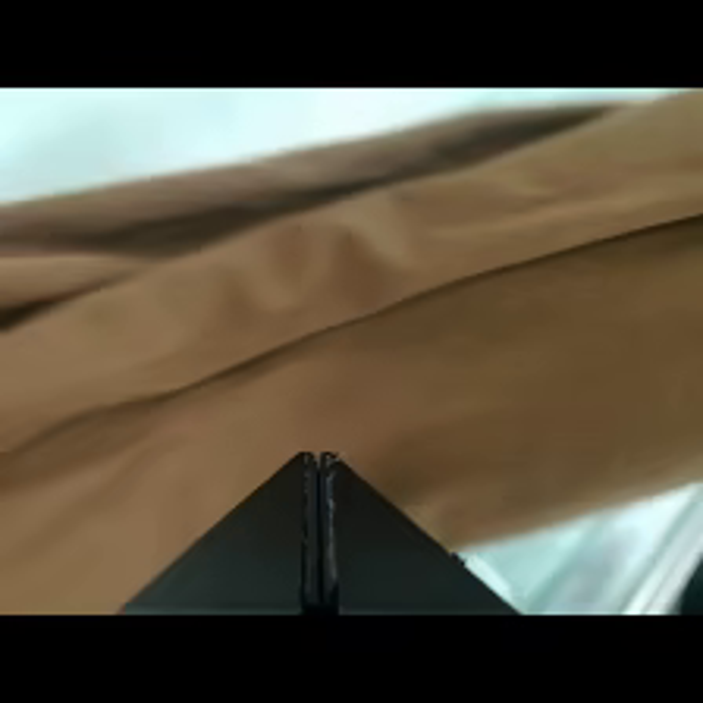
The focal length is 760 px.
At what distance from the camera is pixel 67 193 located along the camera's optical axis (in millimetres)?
247

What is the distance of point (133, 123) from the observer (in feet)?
0.85

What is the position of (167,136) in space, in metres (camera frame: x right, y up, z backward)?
(-0.056, 0.080, -0.266)

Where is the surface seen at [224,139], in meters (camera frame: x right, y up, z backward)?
(-0.038, 0.083, -0.279)

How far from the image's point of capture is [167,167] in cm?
26.6

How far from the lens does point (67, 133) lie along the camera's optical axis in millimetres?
246

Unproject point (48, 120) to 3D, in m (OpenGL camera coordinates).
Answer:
(-0.090, 0.078, -0.242)

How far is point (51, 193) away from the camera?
244 millimetres

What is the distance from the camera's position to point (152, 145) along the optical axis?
26.3cm

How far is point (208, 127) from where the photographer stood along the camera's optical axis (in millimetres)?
275

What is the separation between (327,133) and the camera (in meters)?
0.31

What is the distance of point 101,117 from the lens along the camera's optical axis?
25.2 cm

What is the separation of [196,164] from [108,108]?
3.5 cm
